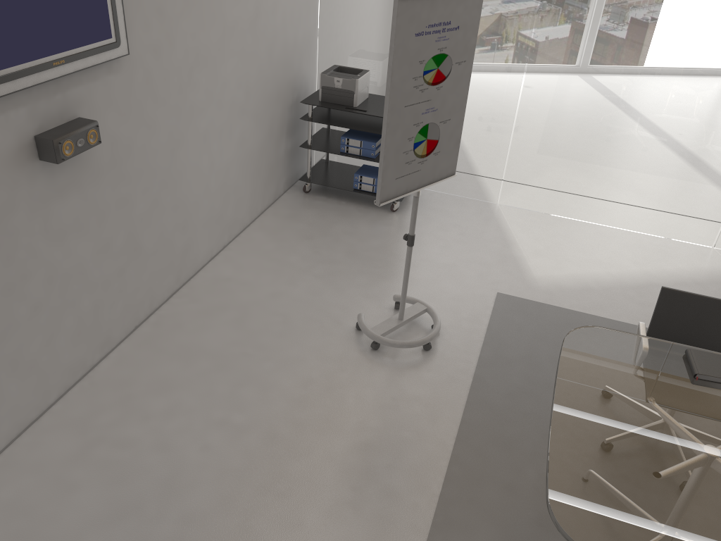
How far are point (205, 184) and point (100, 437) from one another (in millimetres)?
1896

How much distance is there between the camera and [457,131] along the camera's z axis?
3.59 metres

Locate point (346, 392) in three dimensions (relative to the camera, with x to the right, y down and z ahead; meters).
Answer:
(-0.08, 0.71, 3.61)

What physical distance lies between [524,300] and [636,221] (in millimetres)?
1732

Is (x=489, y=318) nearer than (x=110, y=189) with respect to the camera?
No

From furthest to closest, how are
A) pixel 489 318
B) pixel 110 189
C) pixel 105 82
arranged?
1. pixel 489 318
2. pixel 110 189
3. pixel 105 82

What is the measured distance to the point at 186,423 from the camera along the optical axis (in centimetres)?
333

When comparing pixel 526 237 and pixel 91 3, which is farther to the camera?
pixel 526 237

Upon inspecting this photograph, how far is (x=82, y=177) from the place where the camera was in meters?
3.20

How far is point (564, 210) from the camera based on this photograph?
570 cm

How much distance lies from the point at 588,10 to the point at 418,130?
246cm

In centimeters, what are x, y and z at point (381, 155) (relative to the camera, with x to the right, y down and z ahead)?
(11, -59, 321)

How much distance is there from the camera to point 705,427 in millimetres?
2541

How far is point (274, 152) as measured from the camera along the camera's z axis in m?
5.38

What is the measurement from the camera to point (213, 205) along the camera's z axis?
4566mm

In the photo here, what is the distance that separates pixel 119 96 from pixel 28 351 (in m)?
1.40

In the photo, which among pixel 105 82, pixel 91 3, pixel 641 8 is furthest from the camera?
pixel 641 8

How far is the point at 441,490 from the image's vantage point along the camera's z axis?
3066mm

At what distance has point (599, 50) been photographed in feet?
16.3

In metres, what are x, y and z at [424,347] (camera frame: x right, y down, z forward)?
(0.41, 0.49, 3.96)

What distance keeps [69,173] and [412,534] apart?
240cm

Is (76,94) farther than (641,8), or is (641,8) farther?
(641,8)

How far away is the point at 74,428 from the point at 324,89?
3362mm
